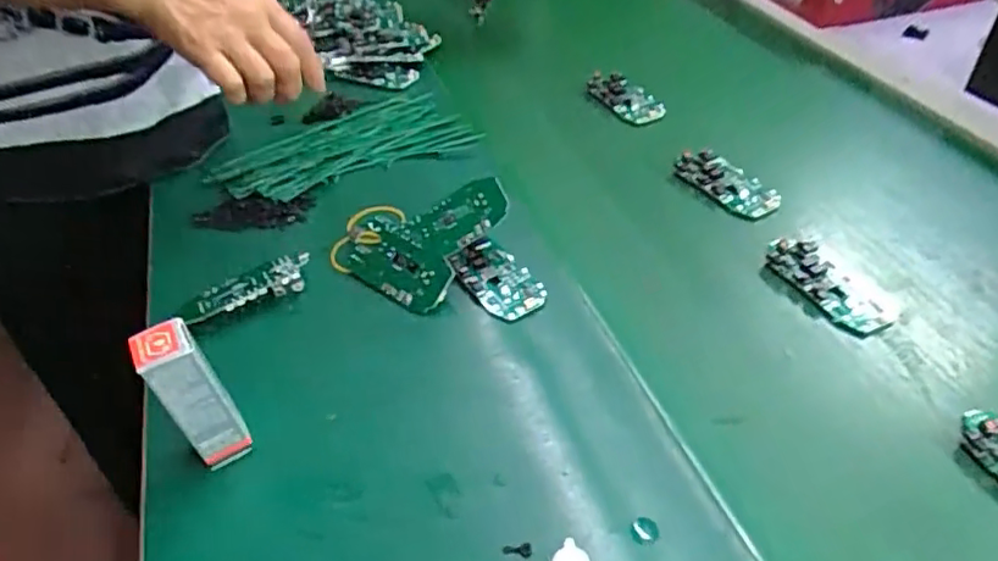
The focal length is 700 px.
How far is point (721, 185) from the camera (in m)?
0.573
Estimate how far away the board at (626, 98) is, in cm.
69.7
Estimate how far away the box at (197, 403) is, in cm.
39.2
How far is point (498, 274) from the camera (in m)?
0.493
